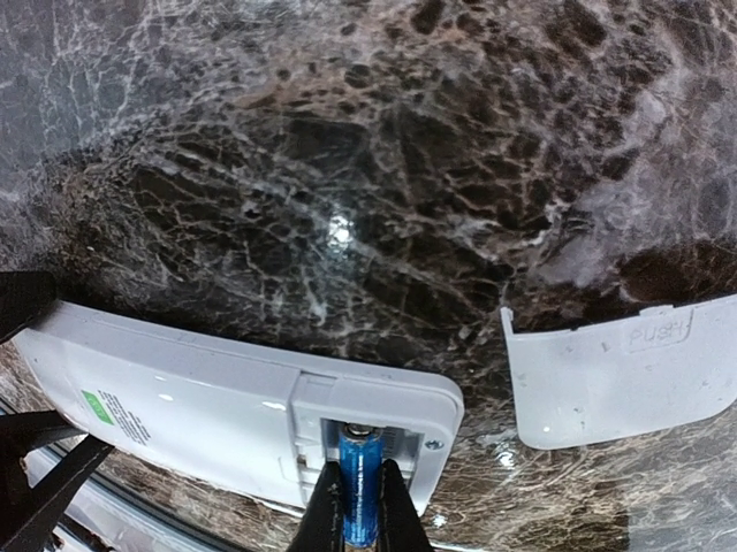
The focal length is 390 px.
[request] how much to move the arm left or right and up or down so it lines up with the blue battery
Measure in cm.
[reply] It needs 0.1 centimetres right and 1.9 centimetres up.
